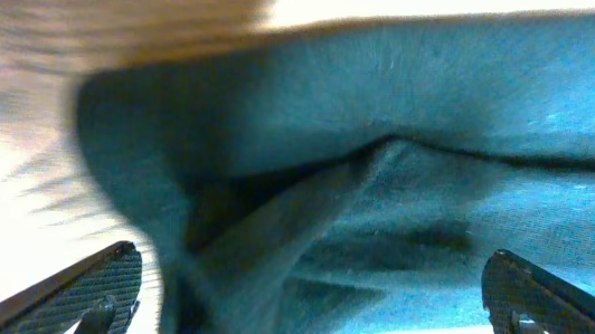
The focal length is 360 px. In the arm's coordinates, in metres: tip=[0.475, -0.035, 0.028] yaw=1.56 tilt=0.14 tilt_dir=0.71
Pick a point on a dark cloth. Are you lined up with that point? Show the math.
Dark cloth: at (327, 164)
Spot straight below the gripper: (303, 183)
Offset right in the picture ≈ 0.008 m
Offset up in the picture ≈ 0.005 m
Picture right, in the arm's axes = (cos(yaw), sin(yaw)) = (cos(1.56), sin(1.56)) = (0.011, 1.000)
Picture up, in the arm's axes = (-sin(yaw), cos(yaw)) = (-1.000, 0.011)
Move = offset right × picture right + offset up × picture up = 0.008 × (0.011, 1.000) + 0.005 × (-1.000, 0.011) = (-0.005, 0.008) m
Target = tip + move = (0.475, -0.035) + (-0.005, 0.008) = (0.470, -0.027) m
Distance to move = √((-0.005)² + 0.008²) = 0.009 m
Lined up (within 0.02 m)? 0.009 < 0.02, so yes
